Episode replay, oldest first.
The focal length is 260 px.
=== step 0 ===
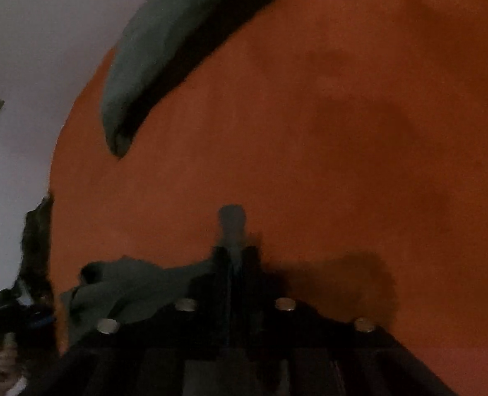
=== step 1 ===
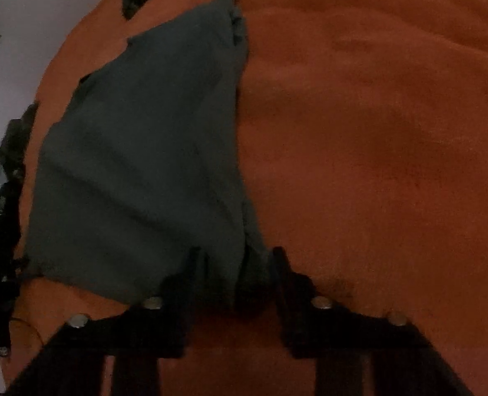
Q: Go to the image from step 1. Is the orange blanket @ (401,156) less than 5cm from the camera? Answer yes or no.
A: no
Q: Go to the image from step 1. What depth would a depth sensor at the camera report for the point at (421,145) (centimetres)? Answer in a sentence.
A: The camera is 11.0cm from the point at (421,145).
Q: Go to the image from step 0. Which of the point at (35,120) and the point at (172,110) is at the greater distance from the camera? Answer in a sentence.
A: The point at (35,120) lies farther out.
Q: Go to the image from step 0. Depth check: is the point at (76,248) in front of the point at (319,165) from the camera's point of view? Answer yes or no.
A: no
